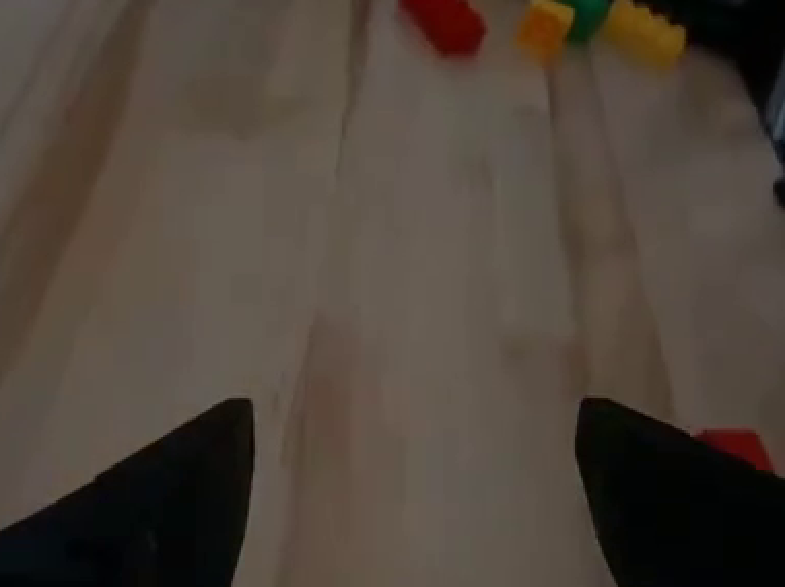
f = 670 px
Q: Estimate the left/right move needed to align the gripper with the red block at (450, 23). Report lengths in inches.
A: 2in to the right.
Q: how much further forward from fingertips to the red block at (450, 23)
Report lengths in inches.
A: 16in.
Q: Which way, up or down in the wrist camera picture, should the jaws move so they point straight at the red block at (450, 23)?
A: Up.
